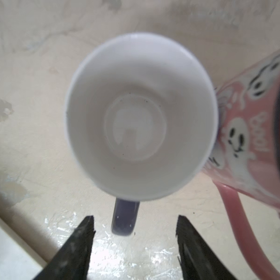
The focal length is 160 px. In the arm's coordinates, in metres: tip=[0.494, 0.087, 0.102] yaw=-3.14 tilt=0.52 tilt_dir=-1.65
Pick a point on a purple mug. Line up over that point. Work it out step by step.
Purple mug: at (139, 116)
Going straight down, the gripper lands at: (133, 222)
Gap right in the image ~ 0.010 m
Gap up in the image ~ 0.077 m
Image right, in the arm's axes = (cos(yaw), sin(yaw)) = (cos(-3.14), sin(-3.14)) = (-1.000, -0.002)
Image up, in the arm's axes = (-sin(yaw), cos(yaw)) = (0.002, -1.000)
Move = gap right * image right + gap up * image up = 0.010 * (-1.000, -0.002) + 0.077 * (0.002, -1.000) = (-0.010, -0.077) m
New position = tip + move = (0.494, 0.087) + (-0.010, -0.077) = (0.484, 0.010) m
Distance to move = sqrt((-0.010)**2 + (-0.077)**2) = 0.078 m
Lined up to begin with (within 0.02 m)? 0.078 >= 0.02, so no
